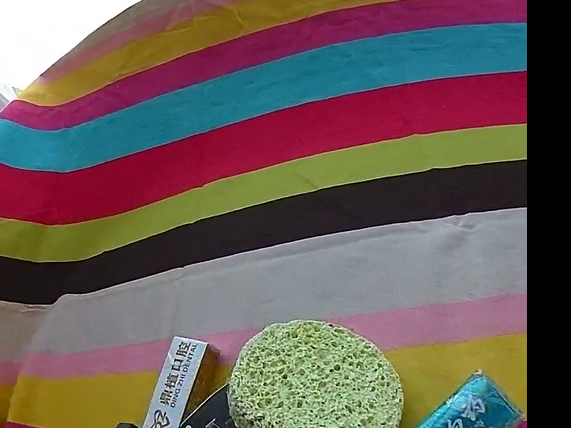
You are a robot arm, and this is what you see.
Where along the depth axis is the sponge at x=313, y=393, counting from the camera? 0.147 meters
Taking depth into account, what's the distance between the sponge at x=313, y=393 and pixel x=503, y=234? 0.146 meters
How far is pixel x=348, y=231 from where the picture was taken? 0.245 meters
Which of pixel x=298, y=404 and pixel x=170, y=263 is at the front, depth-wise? Pixel x=298, y=404
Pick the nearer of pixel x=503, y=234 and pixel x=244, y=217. Pixel x=503, y=234
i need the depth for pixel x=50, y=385 0.277 meters
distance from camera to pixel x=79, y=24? 0.445 meters
